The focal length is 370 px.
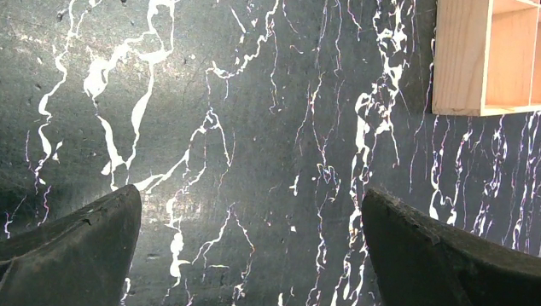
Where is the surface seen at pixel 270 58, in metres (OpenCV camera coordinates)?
(0.000, -0.066, 0.258)

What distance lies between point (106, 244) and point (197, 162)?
12.4 cm

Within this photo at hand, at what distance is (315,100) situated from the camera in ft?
0.95

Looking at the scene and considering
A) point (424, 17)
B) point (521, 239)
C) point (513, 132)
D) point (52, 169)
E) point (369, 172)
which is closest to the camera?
point (52, 169)

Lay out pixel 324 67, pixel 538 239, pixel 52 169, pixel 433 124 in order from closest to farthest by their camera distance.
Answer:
pixel 52 169
pixel 324 67
pixel 433 124
pixel 538 239

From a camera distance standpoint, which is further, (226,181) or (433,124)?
(433,124)

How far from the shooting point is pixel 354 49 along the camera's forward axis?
309 mm

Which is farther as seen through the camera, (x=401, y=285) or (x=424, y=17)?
(x=424, y=17)

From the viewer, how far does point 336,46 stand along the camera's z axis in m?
0.30

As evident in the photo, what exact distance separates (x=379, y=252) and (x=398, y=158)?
0.827ft

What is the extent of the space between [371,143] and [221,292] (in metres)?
0.18

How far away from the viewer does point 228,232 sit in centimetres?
25.5

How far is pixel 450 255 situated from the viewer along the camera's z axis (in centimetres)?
8.4

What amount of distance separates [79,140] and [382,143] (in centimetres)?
25.9

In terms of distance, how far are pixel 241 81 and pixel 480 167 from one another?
1.241ft

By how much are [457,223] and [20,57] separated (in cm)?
47.4

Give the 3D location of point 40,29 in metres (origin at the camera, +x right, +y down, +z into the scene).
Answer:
(-0.111, -0.060, 0.173)

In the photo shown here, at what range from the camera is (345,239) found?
1.089ft

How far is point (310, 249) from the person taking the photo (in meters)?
0.31

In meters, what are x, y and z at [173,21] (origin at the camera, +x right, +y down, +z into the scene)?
(-0.056, -0.077, 0.212)

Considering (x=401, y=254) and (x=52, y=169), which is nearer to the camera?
(x=401, y=254)

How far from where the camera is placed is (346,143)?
0.32 meters

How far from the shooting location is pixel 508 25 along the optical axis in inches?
16.64
